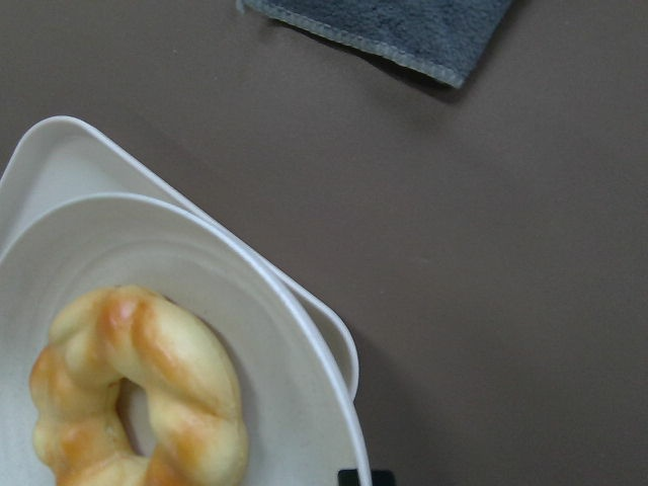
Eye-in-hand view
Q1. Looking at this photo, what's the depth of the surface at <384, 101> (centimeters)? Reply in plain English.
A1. In this image, the depth of the surface at <384, 101> is roughly 21.4 cm.

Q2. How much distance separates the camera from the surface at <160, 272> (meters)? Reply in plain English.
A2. The distance between the lens and the surface at <160, 272> is 0.194 m.

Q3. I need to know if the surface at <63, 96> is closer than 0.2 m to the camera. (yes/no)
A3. no

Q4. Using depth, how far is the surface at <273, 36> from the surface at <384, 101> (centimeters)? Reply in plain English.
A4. A straight line from the surface at <273, 36> to the surface at <384, 101> would be 6.4 cm long.

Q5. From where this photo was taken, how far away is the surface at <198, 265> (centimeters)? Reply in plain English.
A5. The estimated depth of the surface at <198, 265> from the camera is 18.8 cm.

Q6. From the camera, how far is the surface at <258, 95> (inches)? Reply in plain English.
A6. The surface at <258, 95> is at a depth of 9.1 in.

